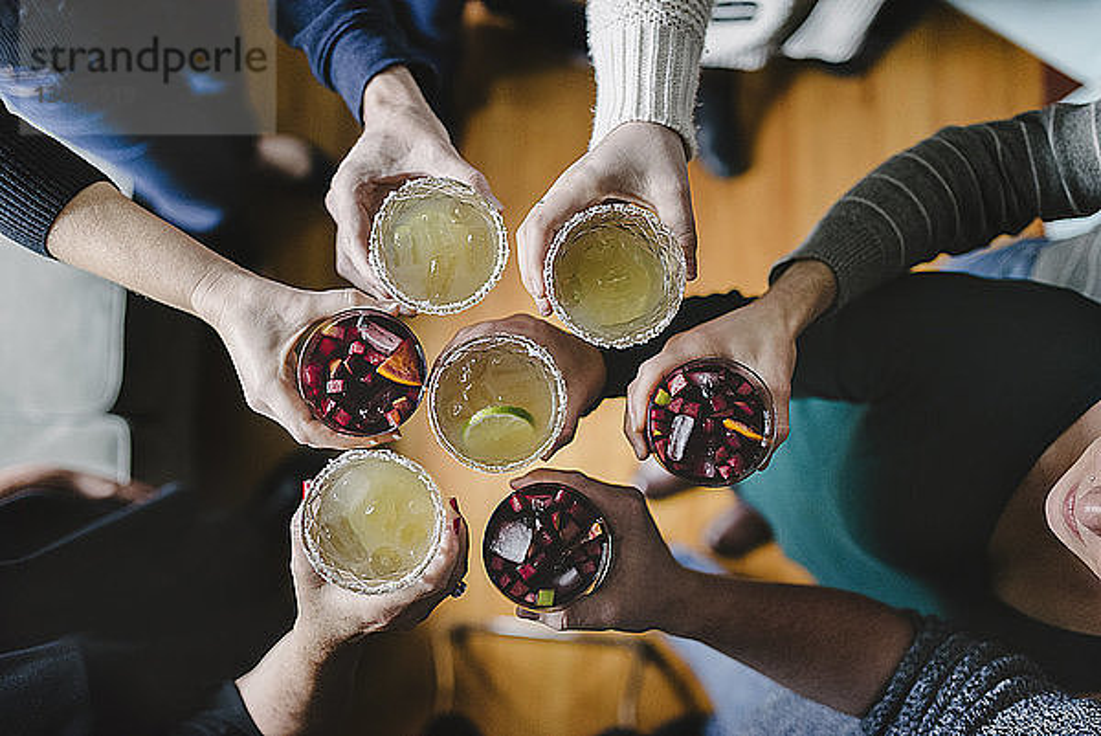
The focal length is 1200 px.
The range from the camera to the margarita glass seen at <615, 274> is 28.7 inches.
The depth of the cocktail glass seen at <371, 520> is 28.3 inches.
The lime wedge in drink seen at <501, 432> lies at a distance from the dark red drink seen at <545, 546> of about 2.9 inches.
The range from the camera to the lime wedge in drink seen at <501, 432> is 28.6 inches.
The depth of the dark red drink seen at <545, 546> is 27.9 inches.
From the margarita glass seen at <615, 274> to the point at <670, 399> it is 3.4 inches.
